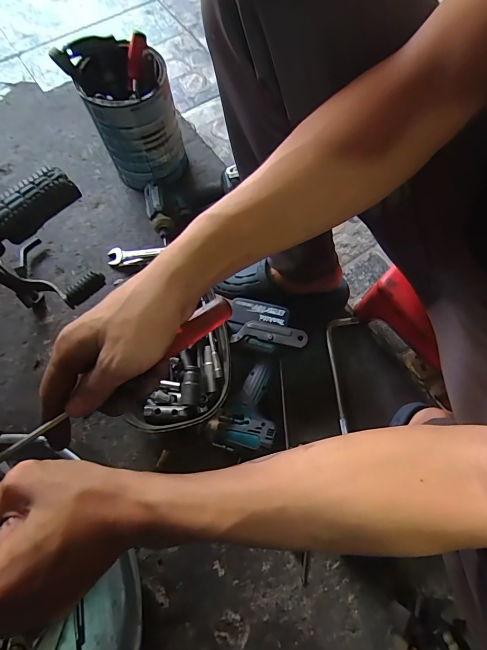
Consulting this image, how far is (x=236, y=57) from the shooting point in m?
0.30

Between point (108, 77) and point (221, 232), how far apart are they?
0.57 metres

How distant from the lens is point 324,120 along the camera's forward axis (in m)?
0.26

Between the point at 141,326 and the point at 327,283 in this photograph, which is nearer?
the point at 141,326

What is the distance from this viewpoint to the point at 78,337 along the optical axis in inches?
9.91

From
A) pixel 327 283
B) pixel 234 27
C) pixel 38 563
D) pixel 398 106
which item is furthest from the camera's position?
pixel 327 283

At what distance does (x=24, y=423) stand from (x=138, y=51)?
2.130 feet

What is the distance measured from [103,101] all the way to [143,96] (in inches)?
2.54

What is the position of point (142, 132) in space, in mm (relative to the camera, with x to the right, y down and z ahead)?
(-175, -338, 646)

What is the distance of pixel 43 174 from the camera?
16.32 inches

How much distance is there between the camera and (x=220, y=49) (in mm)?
308

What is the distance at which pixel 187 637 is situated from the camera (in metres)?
0.49

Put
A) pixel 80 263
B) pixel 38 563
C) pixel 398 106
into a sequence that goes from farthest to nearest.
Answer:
pixel 80 263 > pixel 398 106 > pixel 38 563

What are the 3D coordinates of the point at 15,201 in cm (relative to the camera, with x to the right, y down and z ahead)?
(-24.8, -13.4, 40.5)

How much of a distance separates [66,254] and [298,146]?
0.60 m

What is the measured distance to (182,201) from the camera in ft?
2.32

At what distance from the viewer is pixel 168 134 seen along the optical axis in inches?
26.92

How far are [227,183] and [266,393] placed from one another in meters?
0.41

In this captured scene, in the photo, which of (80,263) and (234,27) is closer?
(234,27)

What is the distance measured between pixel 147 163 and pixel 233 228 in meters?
0.54

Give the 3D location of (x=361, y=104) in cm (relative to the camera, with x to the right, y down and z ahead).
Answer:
(8.3, -15.4, 25.0)

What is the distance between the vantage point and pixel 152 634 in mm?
483

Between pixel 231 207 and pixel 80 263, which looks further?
pixel 80 263
